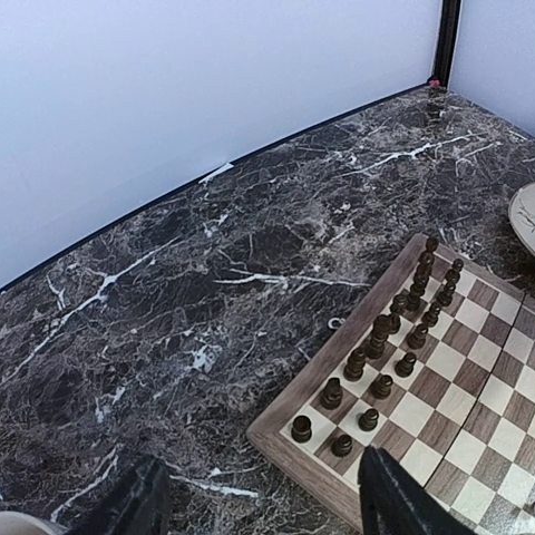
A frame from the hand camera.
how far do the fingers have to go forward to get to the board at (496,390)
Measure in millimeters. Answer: about 153 millimeters
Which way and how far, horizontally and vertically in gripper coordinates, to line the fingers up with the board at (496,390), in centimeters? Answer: 21.1 centimeters right, then 12.7 centimeters down
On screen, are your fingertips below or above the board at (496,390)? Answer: below
